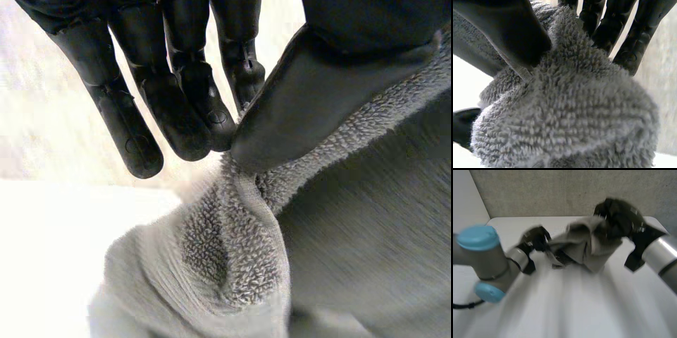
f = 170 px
3D dist the point at [659, 155] to the point at [667, 149] = 36 mm
3D distance between the point at [668, 107] and the point at [669, 87] = 74 mm
range to the point at [664, 121] = 626 mm
the point at [666, 116] ↔ the point at [661, 74] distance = 155 mm
the point at [669, 87] camera range = 609 mm
